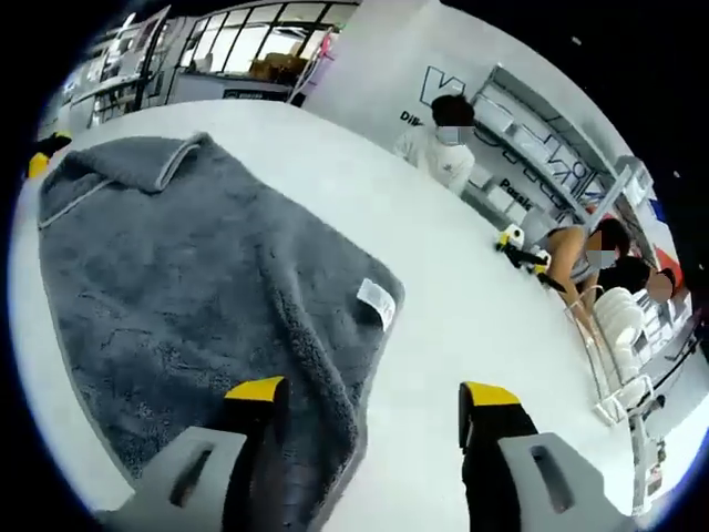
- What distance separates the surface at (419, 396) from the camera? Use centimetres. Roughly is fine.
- It's about 18 centimetres away.
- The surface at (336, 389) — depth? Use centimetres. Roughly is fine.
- Roughly 14 centimetres.
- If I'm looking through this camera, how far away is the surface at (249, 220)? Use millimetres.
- Around 217 millimetres.
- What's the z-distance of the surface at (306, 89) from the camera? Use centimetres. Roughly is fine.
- The surface at (306, 89) sits about 201 centimetres away.
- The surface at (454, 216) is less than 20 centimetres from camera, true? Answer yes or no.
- No
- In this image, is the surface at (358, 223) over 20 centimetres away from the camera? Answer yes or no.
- Yes
